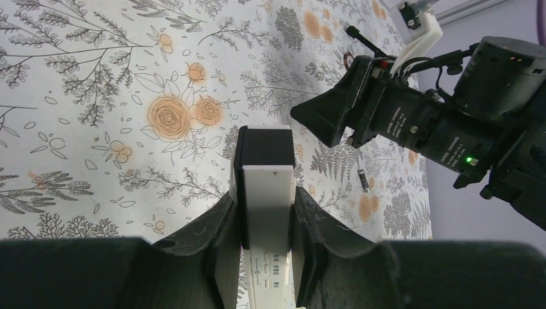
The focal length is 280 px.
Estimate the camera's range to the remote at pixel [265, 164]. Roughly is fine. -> About 10cm.
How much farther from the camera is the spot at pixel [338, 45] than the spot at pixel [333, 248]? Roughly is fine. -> About 41cm.
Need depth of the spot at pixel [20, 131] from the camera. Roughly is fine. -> About 17cm.
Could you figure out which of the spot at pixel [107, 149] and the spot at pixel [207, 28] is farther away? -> The spot at pixel [207, 28].
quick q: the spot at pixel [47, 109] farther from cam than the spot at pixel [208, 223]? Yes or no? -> Yes.
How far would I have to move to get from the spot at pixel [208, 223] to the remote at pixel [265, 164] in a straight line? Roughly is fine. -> About 3cm.
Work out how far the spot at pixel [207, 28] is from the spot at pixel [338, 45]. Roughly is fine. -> About 27cm.
